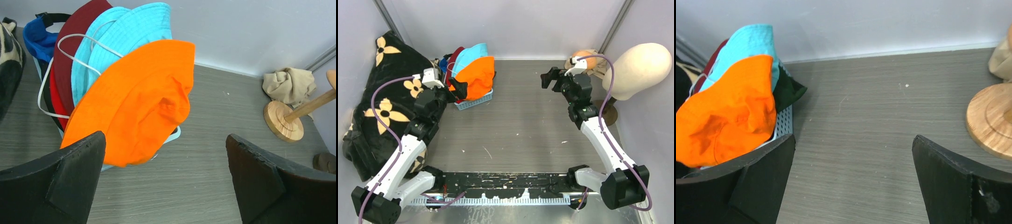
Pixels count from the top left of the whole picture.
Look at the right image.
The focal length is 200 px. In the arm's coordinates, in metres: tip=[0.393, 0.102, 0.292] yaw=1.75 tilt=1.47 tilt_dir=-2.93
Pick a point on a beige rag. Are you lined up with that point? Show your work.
Beige rag: at (1005, 63)
Going straight down, the gripper lands at: (900, 204)
Error right in the image ~ 0.243 m
Error up in the image ~ 0.235 m
Image right, in the arm's axes = (cos(yaw), sin(yaw)) = (cos(1.75), sin(1.75)) = (-0.178, 0.984)
Image up, in the arm's axes = (-sin(yaw), cos(yaw)) = (-0.984, -0.178)
Move = error right * image right + error up * image up = 0.243 * (-0.178, 0.984) + 0.235 * (-0.984, -0.178) = (-0.274, 0.197) m
New position = tip + move = (0.393, 0.102) + (-0.274, 0.197) = (0.119, 0.299) m
Distance to move = sqrt((-0.274)**2 + 0.197**2) = 0.337 m
Lined up (within 0.02 m)? 0.337 >= 0.02, so no
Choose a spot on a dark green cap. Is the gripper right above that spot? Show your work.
Dark green cap: at (787, 91)
Going straight down, the gripper lands at: (900, 204)
Error right in the image ~ -0.219 m
Error up in the image ~ 0.239 m
Image right, in the arm's axes = (cos(yaw), sin(yaw)) = (cos(1.75), sin(1.75)) = (-0.178, 0.984)
Image up, in the arm's axes = (-sin(yaw), cos(yaw)) = (-0.984, -0.178)
Move = error right * image right + error up * image up = -0.219 * (-0.178, 0.984) + 0.239 * (-0.984, -0.178) = (-0.196, -0.258) m
New position = tip + move = (0.393, 0.102) + (-0.196, -0.258) = (0.197, -0.156) m
Distance to move = sqrt((-0.196)**2 + (-0.258)**2) = 0.324 m
Lined up (within 0.02 m)? 0.324 >= 0.02, so no
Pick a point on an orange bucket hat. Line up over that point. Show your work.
Orange bucket hat: at (725, 112)
Going straight down, the gripper lands at: (900, 204)
Error right in the image ~ -0.291 m
Error up in the image ~ 0.149 m
Image right, in the arm's axes = (cos(yaw), sin(yaw)) = (cos(1.75), sin(1.75)) = (-0.178, 0.984)
Image up, in the arm's axes = (-sin(yaw), cos(yaw)) = (-0.984, -0.178)
Move = error right * image right + error up * image up = -0.291 * (-0.178, 0.984) + 0.149 * (-0.984, -0.178) = (-0.095, -0.313) m
New position = tip + move = (0.393, 0.102) + (-0.095, -0.313) = (0.298, -0.211) m
Distance to move = sqrt((-0.095)**2 + (-0.313)**2) = 0.327 m
Already lined up (within 0.02 m)? 0.327 >= 0.02, so no
